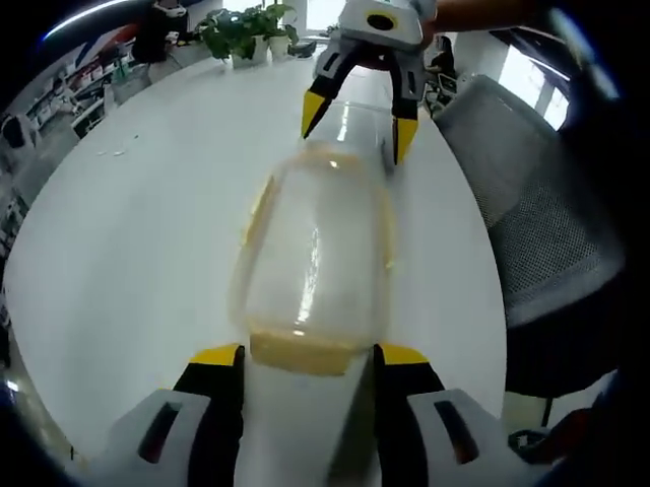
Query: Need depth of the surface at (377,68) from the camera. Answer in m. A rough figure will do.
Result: Around 0.18 metres.
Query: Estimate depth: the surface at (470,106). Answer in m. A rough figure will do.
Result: Around 0.29 metres.
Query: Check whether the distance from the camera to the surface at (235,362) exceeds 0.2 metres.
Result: No.
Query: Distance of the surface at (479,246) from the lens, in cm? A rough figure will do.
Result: Around 19 centimetres.
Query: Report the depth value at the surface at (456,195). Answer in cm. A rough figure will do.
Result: Around 23 centimetres.
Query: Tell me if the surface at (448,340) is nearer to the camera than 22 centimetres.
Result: Yes.
